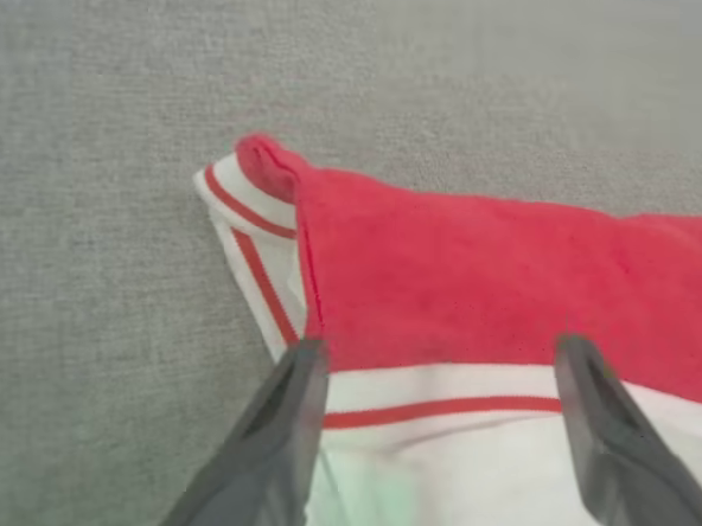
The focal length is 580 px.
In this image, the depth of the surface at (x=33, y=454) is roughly 5 inches.
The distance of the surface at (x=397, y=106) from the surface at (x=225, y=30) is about 3 inches.
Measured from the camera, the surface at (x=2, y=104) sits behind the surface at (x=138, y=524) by 2 inches.
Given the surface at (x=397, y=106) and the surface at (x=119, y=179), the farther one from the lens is the surface at (x=397, y=106).
